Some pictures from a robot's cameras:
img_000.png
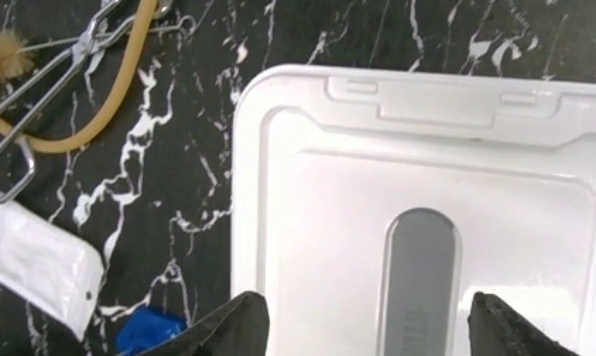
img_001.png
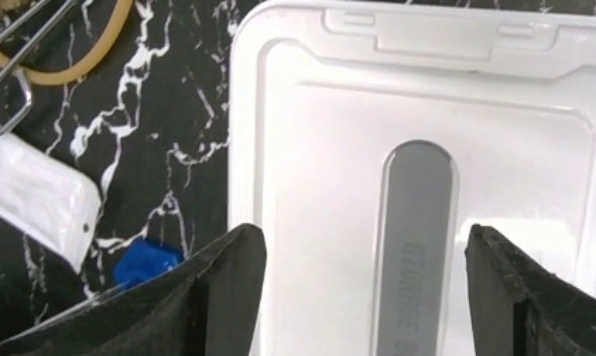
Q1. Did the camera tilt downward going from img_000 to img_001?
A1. yes

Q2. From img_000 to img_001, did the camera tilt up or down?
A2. down

